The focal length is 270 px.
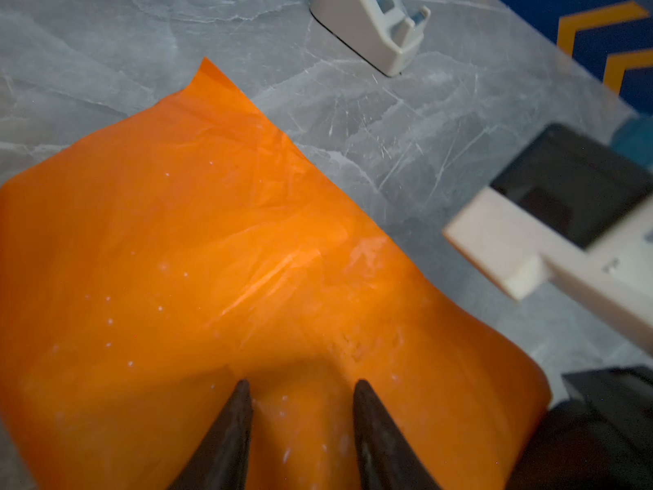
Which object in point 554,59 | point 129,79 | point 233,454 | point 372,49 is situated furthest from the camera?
point 554,59

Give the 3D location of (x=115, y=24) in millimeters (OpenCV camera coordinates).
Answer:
(-185, -180, 222)

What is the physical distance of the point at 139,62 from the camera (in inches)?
8.49

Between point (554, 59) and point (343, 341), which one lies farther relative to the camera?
point (554, 59)

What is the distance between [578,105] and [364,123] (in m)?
0.291

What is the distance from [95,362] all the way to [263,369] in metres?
0.053

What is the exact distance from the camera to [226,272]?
0.102 metres

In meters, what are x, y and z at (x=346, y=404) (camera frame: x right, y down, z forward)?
(0.006, 0.048, 0.090)

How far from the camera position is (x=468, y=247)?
9.4cm

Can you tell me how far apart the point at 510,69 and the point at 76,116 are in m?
0.449

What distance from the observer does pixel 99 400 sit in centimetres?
8.1

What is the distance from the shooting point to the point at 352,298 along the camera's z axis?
11.0 cm

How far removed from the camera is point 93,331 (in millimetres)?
84

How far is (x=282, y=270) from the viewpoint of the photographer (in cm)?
10.8

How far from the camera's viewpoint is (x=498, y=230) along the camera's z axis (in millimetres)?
91

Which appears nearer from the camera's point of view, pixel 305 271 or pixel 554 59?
pixel 305 271

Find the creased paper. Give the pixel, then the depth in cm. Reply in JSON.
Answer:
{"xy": [176, 255], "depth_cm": 9.9}

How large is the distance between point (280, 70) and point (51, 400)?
26.7 cm

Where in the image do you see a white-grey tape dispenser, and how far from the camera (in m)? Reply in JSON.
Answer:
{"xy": [379, 33], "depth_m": 0.265}
